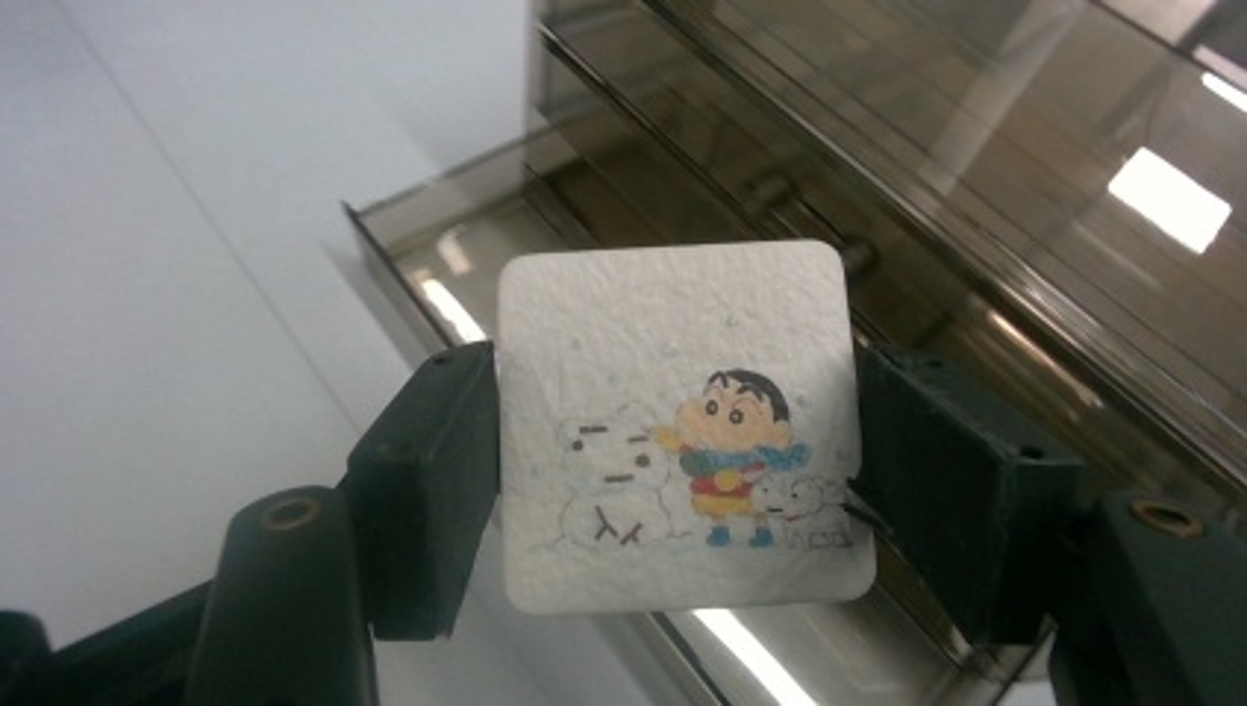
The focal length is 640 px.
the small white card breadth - 1.9 in.
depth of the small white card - 3.5 in.
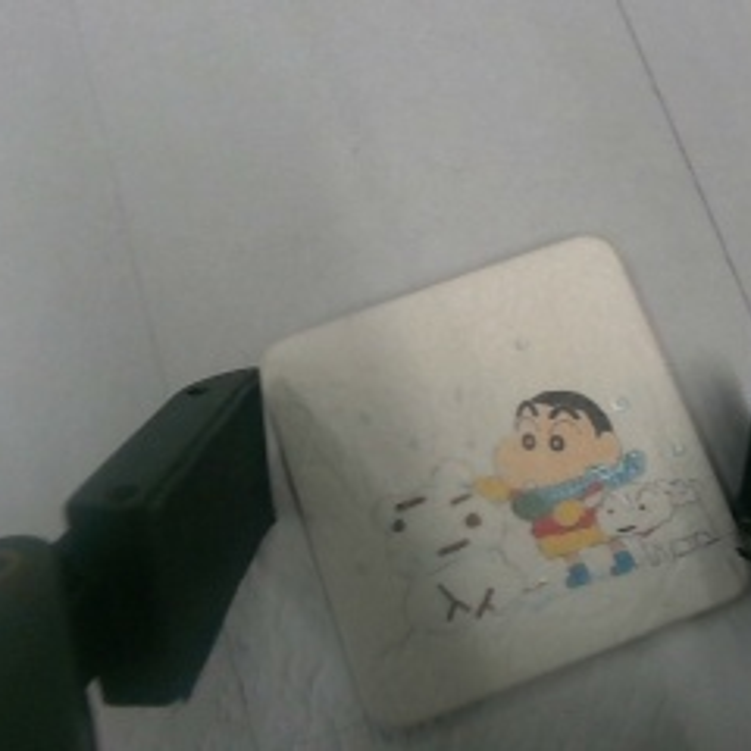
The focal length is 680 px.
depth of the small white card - 3.8 in.
